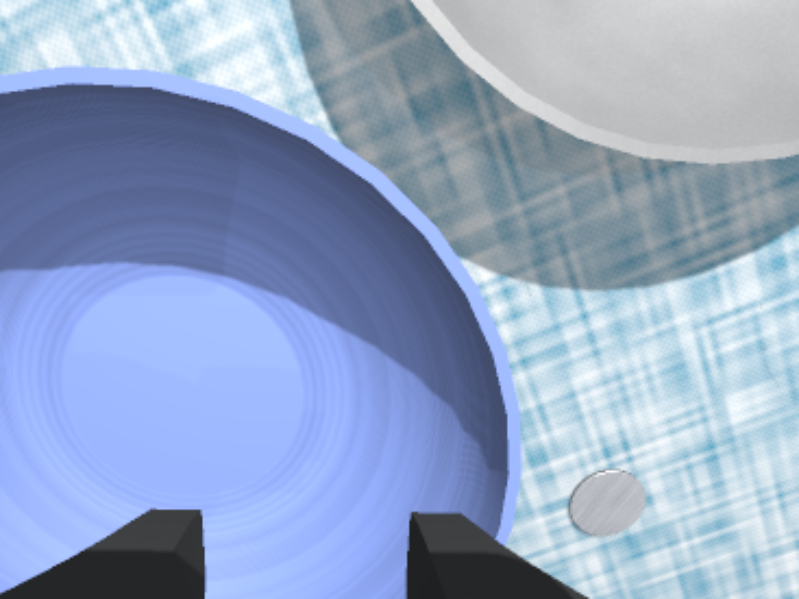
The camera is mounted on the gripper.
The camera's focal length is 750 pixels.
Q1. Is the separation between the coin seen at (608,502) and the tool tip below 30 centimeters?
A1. Yep

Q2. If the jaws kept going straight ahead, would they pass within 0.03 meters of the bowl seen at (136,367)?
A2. Nope

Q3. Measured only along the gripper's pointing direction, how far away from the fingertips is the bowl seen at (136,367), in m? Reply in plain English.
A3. Counting only the direction the gripper points, the bowl seen at (136,367) is ahead of the jaw tips by 0.13 meters.

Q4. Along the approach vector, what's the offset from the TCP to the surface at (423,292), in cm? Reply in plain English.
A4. Along the gripper's pointing direction, the surface at (423,292) lies ahead of the fingertips by 10 centimeters.

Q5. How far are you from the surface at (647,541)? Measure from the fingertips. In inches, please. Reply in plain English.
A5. The distance separating the surface at (647,541) from the fingertips is 8 inches.

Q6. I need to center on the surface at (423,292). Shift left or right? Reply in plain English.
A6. To line up with the surface at (423,292), the gripper must shift right.

